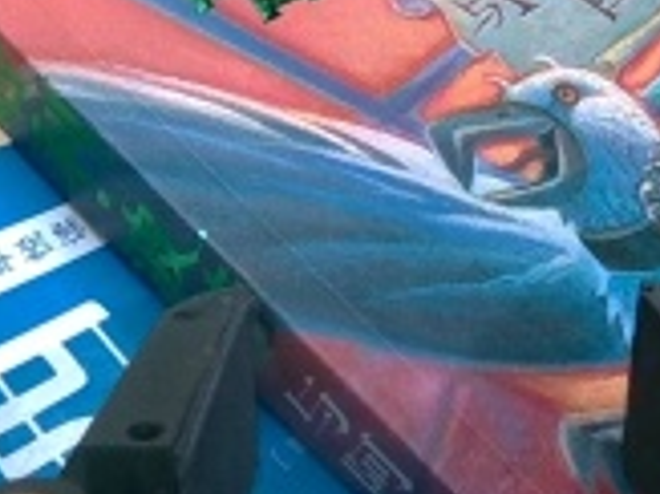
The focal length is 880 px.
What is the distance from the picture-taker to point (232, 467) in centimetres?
8.3

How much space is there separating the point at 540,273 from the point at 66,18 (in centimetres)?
6.5

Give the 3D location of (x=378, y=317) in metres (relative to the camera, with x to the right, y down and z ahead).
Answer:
(0.005, 0.008, 0.097)

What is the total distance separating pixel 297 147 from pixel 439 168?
2.0 cm

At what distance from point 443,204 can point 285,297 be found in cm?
2.7

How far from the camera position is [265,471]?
9.5cm

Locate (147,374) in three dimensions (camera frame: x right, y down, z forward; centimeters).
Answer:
(-1.6, 1.1, 7.7)

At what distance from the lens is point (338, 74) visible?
120 millimetres

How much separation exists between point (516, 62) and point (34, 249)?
0.253 feet

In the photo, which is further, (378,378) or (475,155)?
(475,155)

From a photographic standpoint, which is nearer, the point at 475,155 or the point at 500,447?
the point at 500,447

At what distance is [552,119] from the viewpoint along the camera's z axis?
0.132 meters

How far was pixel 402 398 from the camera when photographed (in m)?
0.092

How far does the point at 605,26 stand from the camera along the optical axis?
15.4cm

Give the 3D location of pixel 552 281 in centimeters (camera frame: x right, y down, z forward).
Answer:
(2.8, 0.4, 10.9)

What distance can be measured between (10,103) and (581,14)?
3.81 inches

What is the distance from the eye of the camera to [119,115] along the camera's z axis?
102mm

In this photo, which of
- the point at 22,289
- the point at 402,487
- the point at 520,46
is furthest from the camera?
the point at 520,46

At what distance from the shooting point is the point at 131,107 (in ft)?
0.339

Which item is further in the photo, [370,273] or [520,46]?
[520,46]

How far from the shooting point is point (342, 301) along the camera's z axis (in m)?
0.097

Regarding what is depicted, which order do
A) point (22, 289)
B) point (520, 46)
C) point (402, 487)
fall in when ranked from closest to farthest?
point (402, 487), point (22, 289), point (520, 46)
